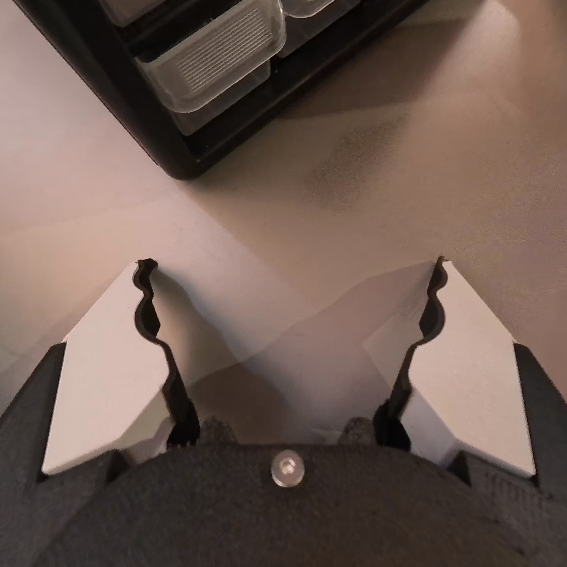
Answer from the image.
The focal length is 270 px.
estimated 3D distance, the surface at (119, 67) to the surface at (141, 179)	8 cm
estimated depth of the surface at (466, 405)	6 cm
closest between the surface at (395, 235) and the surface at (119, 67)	The surface at (119, 67)
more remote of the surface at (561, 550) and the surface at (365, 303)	The surface at (365, 303)
